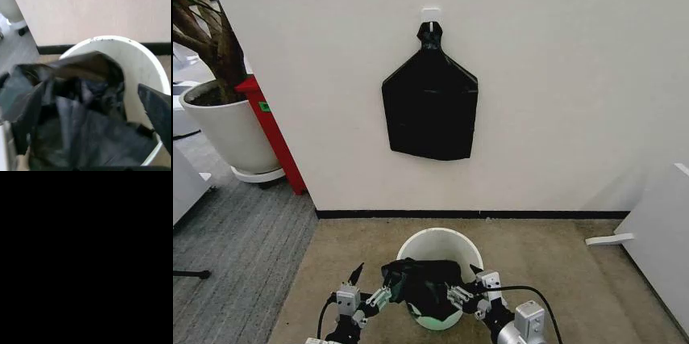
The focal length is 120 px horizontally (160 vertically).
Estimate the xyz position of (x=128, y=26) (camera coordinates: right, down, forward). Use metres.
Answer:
(0.194, -0.198, 0.558)

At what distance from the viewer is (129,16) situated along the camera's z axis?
0.531 m

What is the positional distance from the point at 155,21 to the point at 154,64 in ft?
1.164

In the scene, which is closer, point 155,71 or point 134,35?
point 155,71

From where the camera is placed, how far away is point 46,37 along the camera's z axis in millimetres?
755

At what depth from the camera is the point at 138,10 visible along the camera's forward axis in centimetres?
50.6

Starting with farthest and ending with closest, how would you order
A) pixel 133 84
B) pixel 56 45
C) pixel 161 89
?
pixel 56 45 → pixel 133 84 → pixel 161 89

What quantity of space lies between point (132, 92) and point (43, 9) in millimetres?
565

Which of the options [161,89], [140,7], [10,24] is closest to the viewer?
[161,89]

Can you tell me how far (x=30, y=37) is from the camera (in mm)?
1038

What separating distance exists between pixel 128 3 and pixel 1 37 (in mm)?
1250

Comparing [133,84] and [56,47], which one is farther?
[56,47]

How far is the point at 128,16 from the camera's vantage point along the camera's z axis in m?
0.533

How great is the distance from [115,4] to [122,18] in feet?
0.191

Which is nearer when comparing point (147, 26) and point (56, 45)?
point (147, 26)

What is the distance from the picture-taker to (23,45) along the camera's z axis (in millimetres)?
993

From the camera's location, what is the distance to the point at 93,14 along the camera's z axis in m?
0.572

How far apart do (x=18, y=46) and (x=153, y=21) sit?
99.2 centimetres

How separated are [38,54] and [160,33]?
0.744 meters

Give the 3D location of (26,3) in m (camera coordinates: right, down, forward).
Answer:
(-0.326, -0.339, 0.647)

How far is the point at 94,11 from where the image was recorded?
56.3cm

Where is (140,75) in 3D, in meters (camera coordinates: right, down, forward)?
(0.127, -0.017, 0.293)

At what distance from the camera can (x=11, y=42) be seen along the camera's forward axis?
3.564 ft
